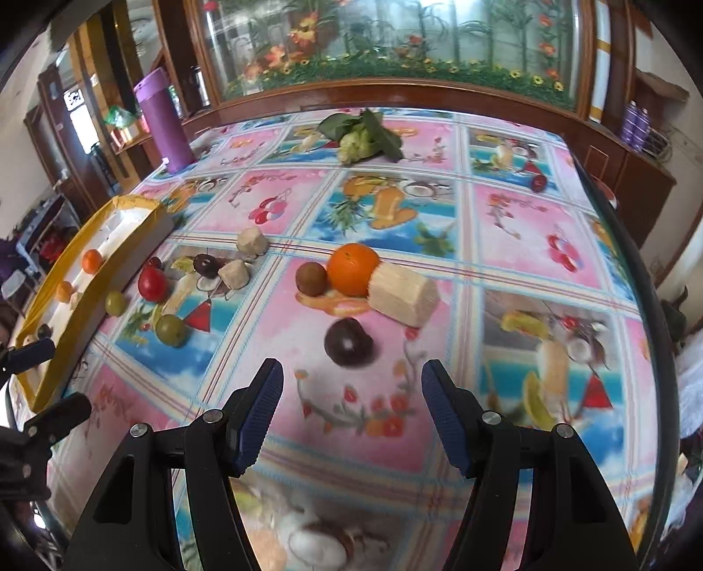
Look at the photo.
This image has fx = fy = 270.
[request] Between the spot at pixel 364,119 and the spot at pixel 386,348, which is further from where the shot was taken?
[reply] spot at pixel 364,119
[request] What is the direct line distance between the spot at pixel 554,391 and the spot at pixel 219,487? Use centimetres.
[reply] 17
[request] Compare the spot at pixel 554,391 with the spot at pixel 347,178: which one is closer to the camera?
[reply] spot at pixel 554,391
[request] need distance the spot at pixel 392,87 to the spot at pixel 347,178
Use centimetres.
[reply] 94
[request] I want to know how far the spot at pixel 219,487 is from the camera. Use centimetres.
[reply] 5
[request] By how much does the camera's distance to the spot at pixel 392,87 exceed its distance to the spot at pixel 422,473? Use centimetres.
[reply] 75
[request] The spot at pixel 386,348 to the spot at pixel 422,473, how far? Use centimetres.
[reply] 7
